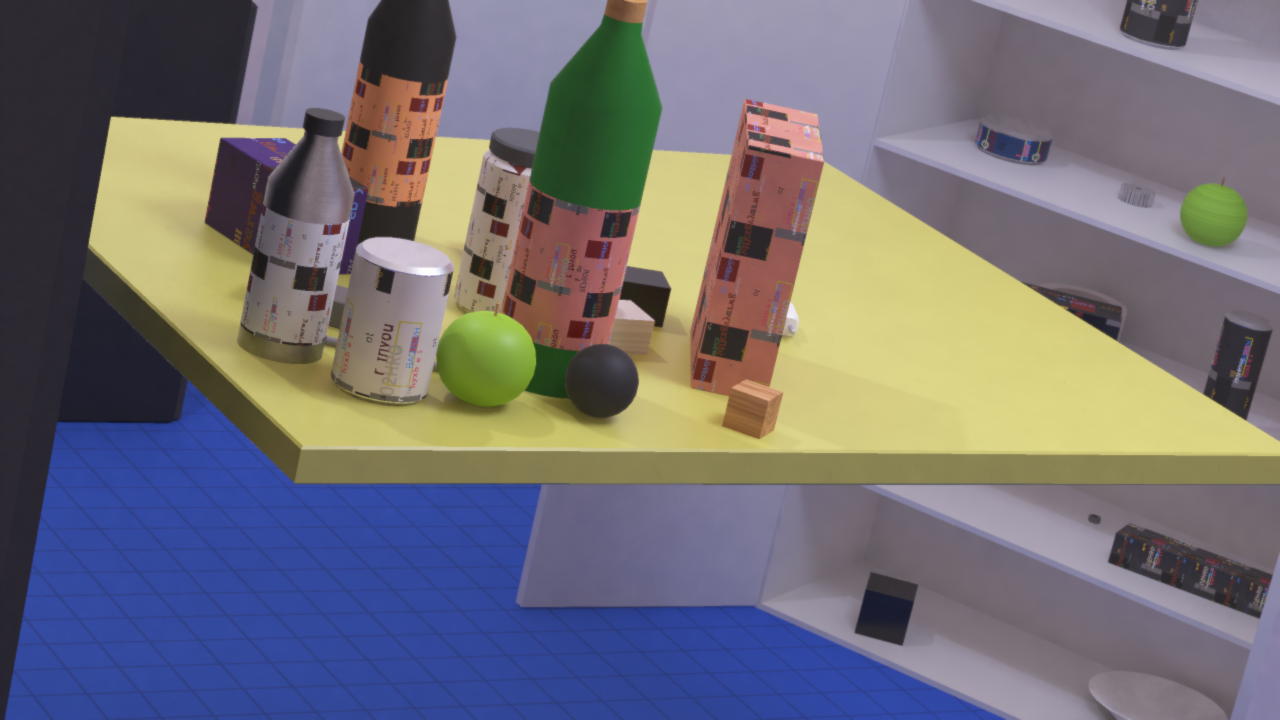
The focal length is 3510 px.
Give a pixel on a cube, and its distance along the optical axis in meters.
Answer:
[752,409], 2.719 meters

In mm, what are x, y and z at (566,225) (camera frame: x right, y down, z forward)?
(-56, -102, 2667)

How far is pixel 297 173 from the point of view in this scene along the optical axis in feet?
8.57

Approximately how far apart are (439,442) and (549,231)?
21.0 centimetres

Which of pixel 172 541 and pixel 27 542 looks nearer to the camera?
pixel 27 542

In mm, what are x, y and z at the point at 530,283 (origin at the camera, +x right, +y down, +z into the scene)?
(-84, -59, 2690)

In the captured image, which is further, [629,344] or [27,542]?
[629,344]

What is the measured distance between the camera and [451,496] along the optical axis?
4272mm

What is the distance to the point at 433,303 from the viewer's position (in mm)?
2591

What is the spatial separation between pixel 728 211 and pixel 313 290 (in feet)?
1.18

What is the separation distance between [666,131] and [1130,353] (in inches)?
32.02

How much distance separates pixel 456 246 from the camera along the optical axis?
9.952ft

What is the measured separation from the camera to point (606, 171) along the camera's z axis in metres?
2.65

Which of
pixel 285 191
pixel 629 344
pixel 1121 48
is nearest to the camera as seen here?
pixel 285 191

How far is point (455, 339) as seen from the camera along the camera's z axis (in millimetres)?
2626

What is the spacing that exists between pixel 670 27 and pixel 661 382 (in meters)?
1.05

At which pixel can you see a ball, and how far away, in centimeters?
(601, 380), 265.4 centimeters

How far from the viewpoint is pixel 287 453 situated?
8.227 ft

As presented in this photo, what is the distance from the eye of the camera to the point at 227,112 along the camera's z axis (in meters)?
4.17
